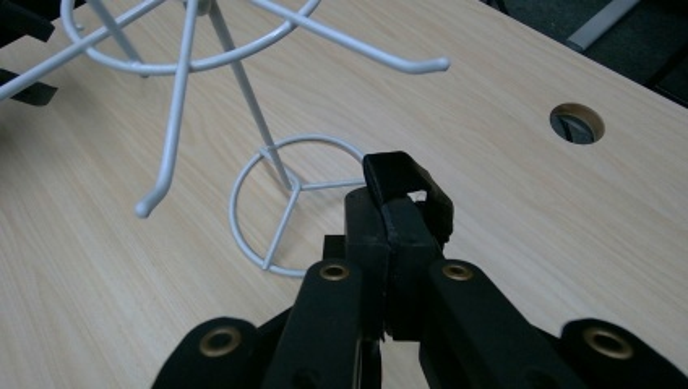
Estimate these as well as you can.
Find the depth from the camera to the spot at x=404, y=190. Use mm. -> around 106 mm
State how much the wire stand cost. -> I can't tell the stand's price from the photo.
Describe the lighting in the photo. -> Dim, soft indoor lighting
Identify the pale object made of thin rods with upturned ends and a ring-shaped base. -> It is a wire rack or stand with hooked arms.
